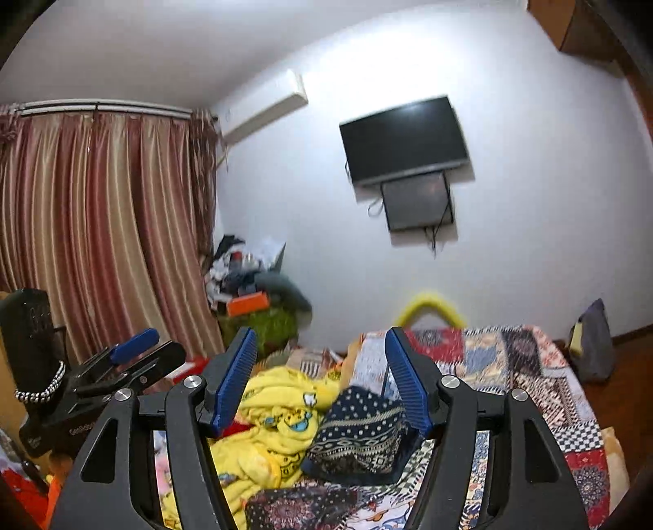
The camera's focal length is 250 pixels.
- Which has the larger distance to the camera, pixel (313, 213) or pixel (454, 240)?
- Pixel (313, 213).
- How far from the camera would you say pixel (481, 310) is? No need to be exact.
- About 128 cm.
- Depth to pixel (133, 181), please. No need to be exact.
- About 148 cm.
